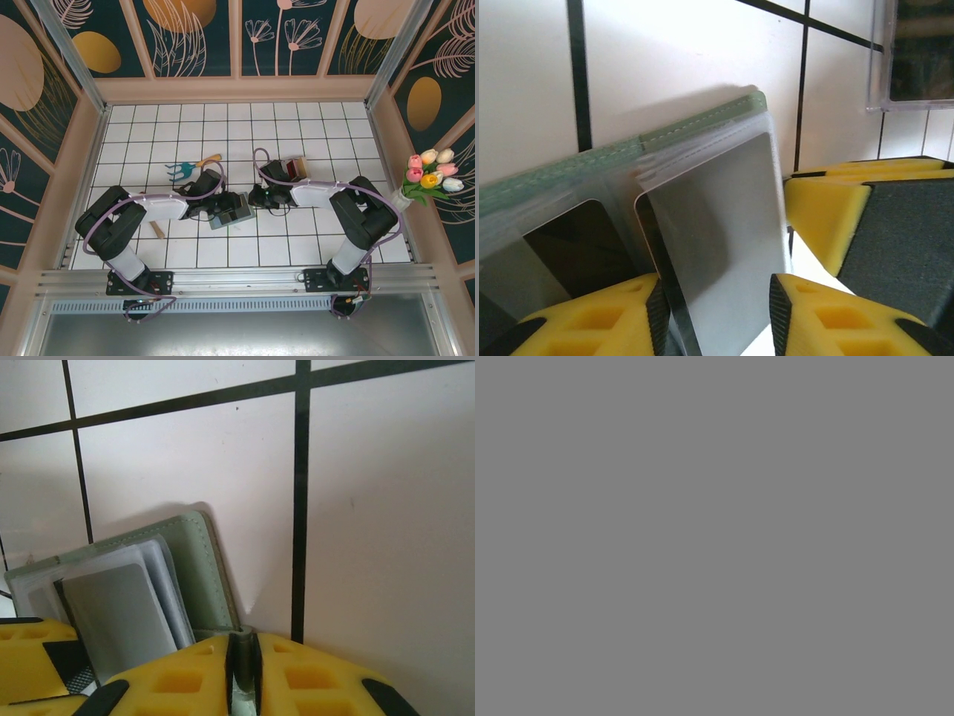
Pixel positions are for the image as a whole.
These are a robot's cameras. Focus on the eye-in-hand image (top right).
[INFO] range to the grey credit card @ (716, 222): 3.8 in
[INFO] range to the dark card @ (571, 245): 3.2 in
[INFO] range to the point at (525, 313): 3.0 in
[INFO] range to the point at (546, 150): 2.9 in
